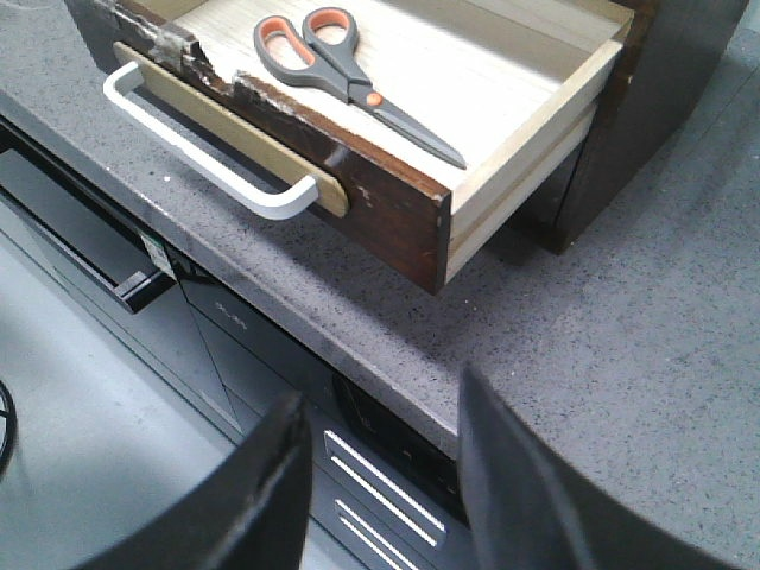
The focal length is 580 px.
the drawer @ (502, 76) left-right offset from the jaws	8.1 cm to the right
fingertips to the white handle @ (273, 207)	20.4 cm
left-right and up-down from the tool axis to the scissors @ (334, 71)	3.4 cm to the left; 5.8 cm up
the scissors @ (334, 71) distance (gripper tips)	32.7 cm
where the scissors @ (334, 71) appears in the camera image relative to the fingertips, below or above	above
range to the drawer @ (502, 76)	40.1 cm
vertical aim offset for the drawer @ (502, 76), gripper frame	5.5 cm up
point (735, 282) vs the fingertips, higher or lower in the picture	higher
